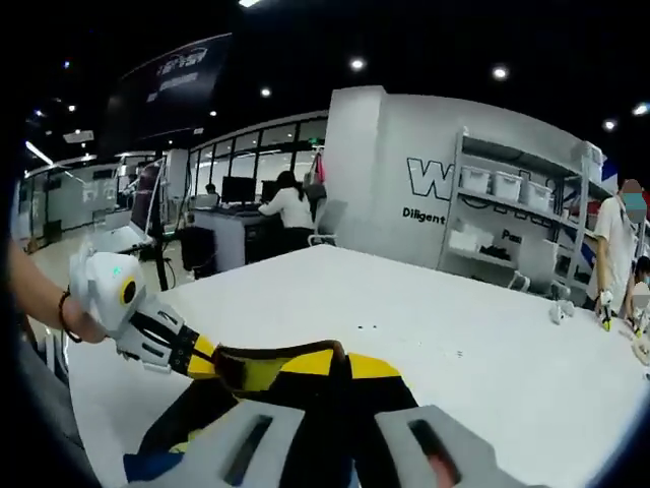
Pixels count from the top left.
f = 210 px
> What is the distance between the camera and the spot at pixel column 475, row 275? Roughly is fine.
About 2.12 m
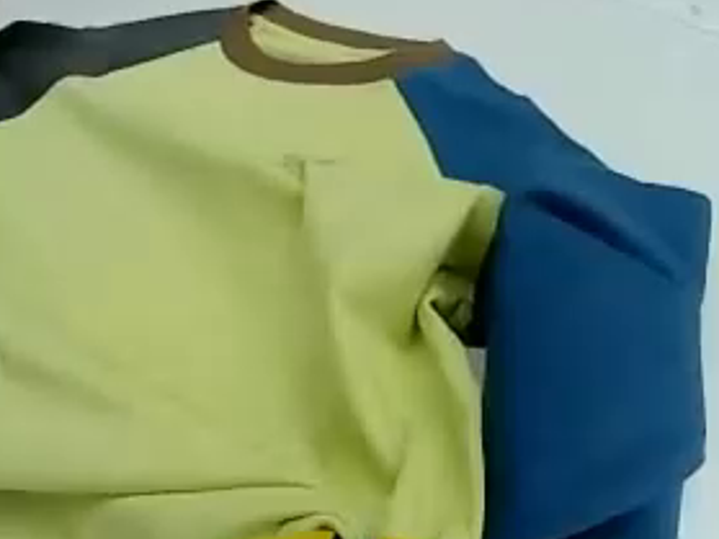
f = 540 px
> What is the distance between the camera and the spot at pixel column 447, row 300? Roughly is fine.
About 0.17 m
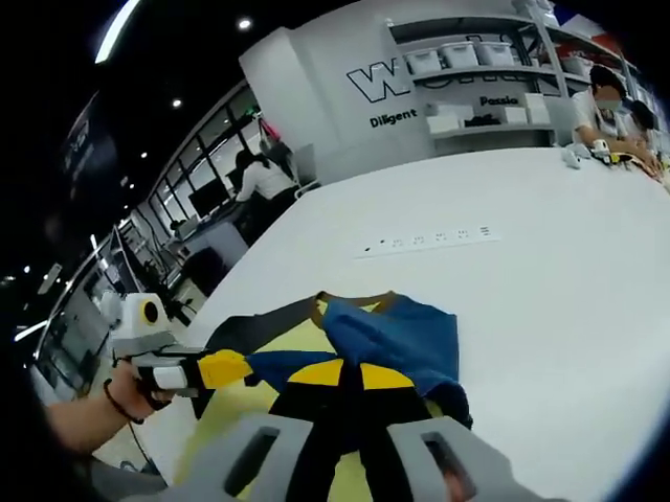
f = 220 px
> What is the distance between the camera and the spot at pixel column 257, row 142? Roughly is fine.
About 3.02 m
